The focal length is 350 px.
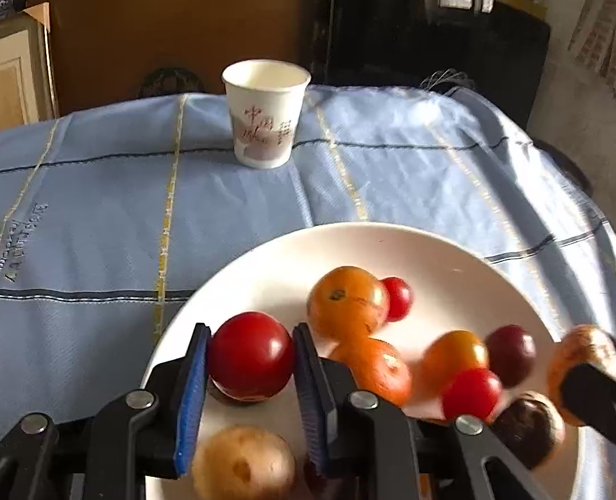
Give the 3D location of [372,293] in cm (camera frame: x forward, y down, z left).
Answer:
(18.3, 2.3, -3.5)

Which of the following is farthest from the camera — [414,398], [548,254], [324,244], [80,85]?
[80,85]

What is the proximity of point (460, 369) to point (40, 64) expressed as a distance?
1176 mm

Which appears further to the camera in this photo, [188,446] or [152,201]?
[152,201]

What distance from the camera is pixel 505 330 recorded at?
18.7cm

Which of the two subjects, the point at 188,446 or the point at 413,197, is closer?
the point at 188,446

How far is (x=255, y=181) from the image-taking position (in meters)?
0.302

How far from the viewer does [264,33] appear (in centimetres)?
93.7

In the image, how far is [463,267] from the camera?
0.227 metres

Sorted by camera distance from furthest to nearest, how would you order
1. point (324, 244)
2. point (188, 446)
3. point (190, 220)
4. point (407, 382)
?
point (190, 220) → point (324, 244) → point (407, 382) → point (188, 446)

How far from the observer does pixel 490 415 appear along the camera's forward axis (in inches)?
5.69

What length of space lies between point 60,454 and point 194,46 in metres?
1.116

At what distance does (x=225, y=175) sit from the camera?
302 mm

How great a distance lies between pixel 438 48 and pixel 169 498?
1288 mm

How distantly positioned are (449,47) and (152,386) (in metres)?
1.288

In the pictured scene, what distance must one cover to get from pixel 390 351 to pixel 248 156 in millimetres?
217

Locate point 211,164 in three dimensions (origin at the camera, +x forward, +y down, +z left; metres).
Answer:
(0.310, -0.080, 0.088)

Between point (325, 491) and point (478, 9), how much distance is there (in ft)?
4.436

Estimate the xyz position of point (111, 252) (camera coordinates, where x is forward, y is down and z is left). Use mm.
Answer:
(226, 2, 142)

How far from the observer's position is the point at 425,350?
0.191 m

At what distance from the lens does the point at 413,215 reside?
30.1 centimetres

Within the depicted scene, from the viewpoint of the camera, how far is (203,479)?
11.6cm

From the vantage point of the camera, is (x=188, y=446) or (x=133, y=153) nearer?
(x=188, y=446)
